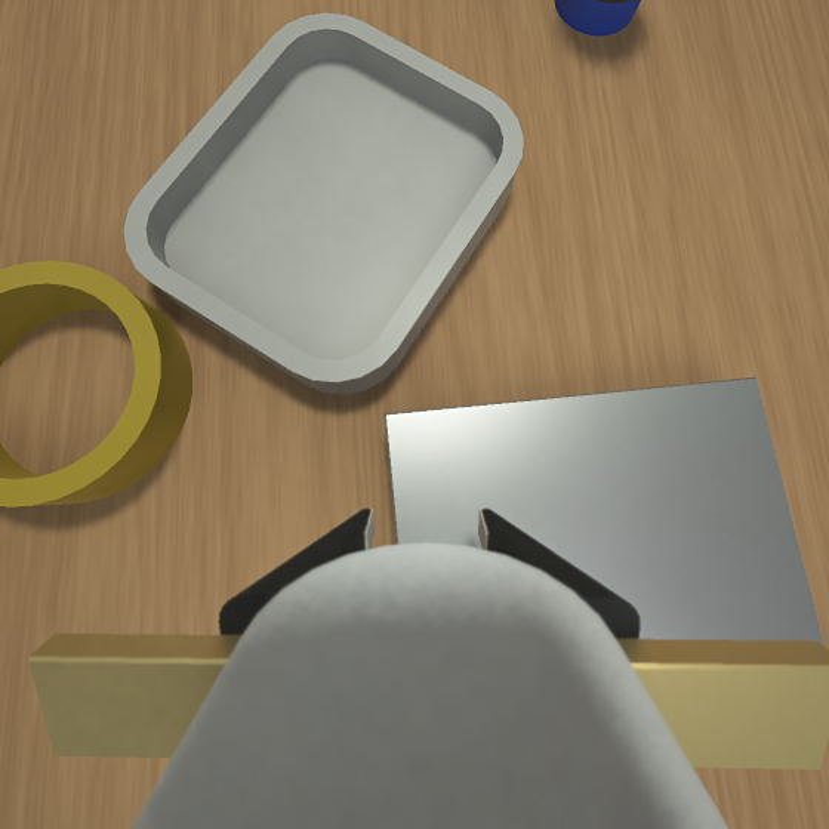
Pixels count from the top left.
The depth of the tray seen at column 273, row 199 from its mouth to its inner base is 0.013 m.
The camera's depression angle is 80°.
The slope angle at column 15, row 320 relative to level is 90°.
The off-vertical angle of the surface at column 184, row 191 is 0°.
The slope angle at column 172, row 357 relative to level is 90°.
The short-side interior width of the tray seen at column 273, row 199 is 0.110 m.
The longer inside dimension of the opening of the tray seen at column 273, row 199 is 0.136 m.
